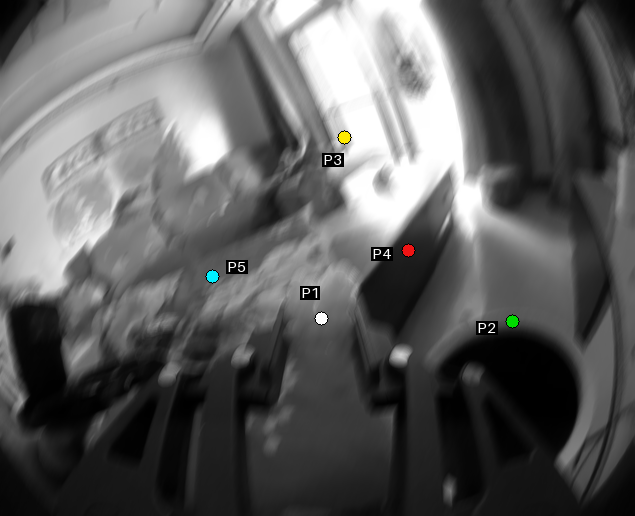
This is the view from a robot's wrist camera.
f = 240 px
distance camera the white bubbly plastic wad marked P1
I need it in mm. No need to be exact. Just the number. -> 91
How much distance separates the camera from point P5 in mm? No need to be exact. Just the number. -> 659
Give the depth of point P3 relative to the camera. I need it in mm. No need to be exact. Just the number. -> 2599
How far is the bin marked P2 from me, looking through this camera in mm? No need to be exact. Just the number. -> 260
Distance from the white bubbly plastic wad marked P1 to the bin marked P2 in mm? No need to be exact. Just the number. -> 336
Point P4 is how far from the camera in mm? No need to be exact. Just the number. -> 844
